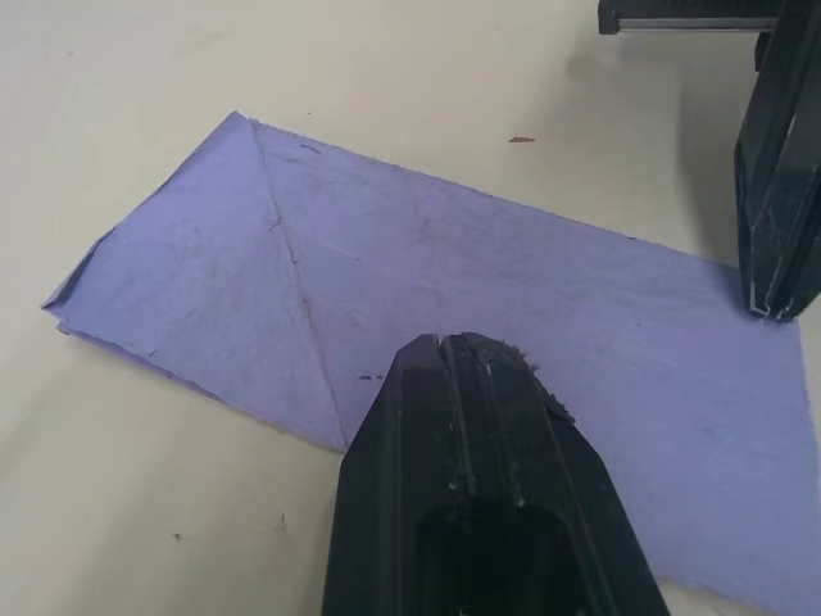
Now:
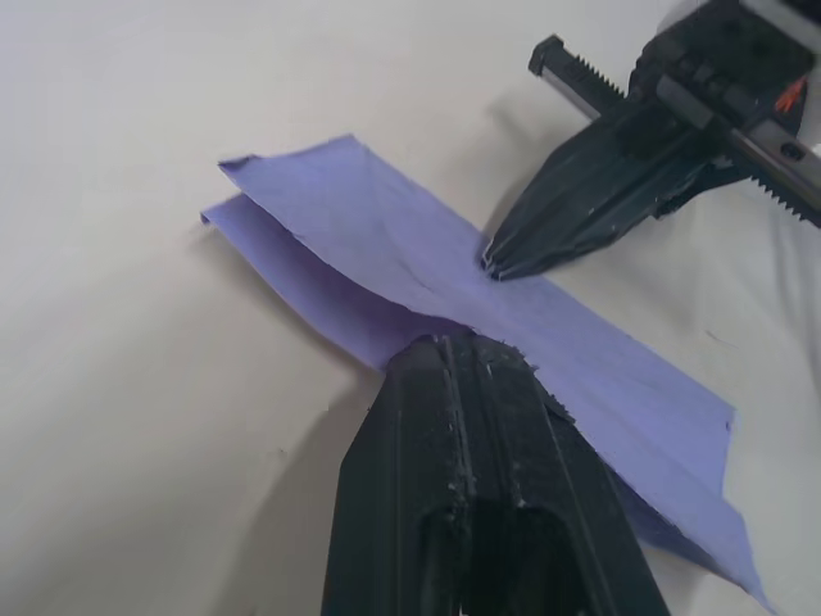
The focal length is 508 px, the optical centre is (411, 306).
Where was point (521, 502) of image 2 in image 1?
on the gripper
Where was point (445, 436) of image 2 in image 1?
on the gripper
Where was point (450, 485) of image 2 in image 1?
on the gripper
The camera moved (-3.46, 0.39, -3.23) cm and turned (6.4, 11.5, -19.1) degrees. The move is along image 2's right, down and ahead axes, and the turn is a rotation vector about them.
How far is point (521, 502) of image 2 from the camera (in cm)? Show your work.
Match in image 1: it moves with the camera, so can't triangulate
Estimated depth ≈ 5.6 cm
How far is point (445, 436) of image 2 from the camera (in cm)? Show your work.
Match in image 1: it moves with the camera, so can't triangulate
Estimated depth ≈ 6.2 cm
